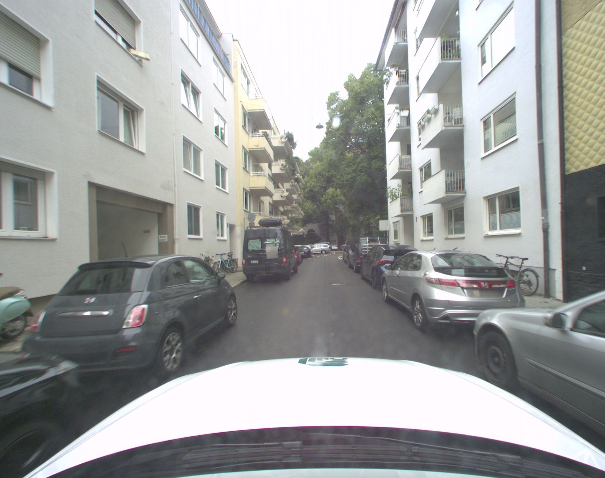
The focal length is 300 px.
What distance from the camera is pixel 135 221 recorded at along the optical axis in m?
11.7

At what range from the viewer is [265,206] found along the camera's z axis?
27605 mm

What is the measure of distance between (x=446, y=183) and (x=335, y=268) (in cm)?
867

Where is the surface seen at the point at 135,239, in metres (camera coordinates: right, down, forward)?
(-6.20, 0.04, 11.62)

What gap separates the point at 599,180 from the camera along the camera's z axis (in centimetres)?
580

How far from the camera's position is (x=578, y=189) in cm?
637

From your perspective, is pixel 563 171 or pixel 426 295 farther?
pixel 563 171

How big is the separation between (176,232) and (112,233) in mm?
2218

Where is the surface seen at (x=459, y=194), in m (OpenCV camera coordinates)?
(6.23, -1.74, 11.54)

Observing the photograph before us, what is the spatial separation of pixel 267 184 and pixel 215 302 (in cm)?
1821

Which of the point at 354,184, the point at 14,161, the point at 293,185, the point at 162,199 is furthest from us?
the point at 293,185

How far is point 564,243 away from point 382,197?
84.6ft

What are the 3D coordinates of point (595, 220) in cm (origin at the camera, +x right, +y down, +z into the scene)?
(616, -38, 596)

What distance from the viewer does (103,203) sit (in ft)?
28.7

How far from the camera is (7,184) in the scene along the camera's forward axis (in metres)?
6.12

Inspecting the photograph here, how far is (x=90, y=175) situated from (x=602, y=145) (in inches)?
454

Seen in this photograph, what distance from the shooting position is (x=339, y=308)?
708 centimetres

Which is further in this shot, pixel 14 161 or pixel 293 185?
pixel 293 185

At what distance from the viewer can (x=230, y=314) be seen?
6009 mm

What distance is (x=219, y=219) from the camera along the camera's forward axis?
1689 centimetres

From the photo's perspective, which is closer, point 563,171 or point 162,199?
point 563,171

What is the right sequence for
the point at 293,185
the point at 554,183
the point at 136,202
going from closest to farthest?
the point at 554,183 → the point at 136,202 → the point at 293,185

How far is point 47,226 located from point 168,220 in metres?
4.76
